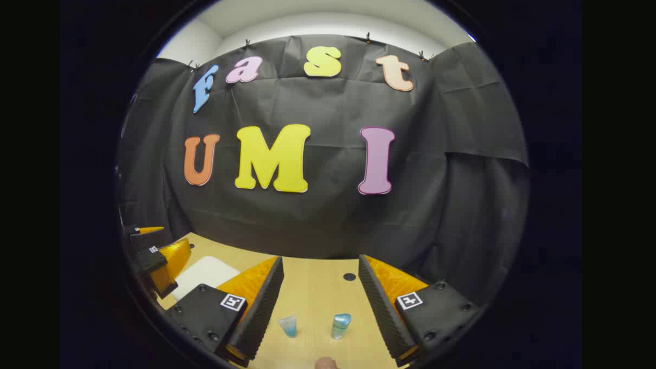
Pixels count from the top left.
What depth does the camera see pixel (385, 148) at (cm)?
73.3
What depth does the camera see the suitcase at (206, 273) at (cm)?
51.7
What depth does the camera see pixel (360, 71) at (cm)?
70.7
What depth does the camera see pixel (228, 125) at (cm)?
72.8
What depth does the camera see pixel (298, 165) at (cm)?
73.4
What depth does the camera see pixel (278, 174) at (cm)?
73.6
